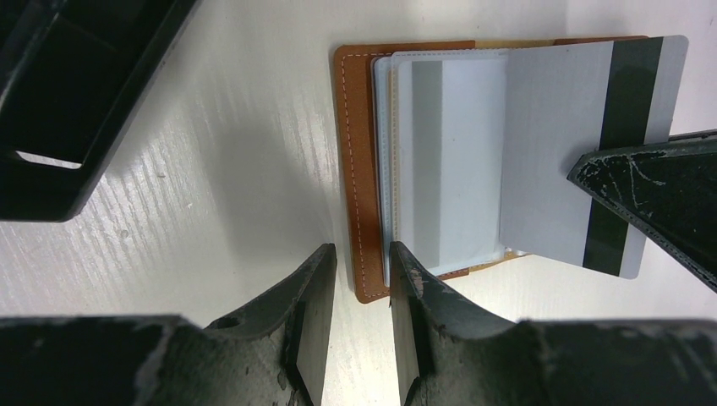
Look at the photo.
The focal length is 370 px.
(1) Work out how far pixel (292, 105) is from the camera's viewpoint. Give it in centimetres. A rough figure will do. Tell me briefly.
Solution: Looking through the camera, pixel (292, 105) is about 13 centimetres away.
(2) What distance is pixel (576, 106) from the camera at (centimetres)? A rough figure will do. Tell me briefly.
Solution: The depth of pixel (576, 106) is 13 centimetres.
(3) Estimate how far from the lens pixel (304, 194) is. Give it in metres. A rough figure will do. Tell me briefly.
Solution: Pixel (304, 194) has a depth from the camera of 0.14 metres.
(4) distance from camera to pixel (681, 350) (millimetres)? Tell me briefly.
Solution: The z-distance from the camera to pixel (681, 350) is 32 millimetres.
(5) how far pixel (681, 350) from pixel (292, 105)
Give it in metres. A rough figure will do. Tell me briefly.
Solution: Pixel (292, 105) lies at a distance from pixel (681, 350) of about 0.12 metres.
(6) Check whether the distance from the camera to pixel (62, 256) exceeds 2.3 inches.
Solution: Yes
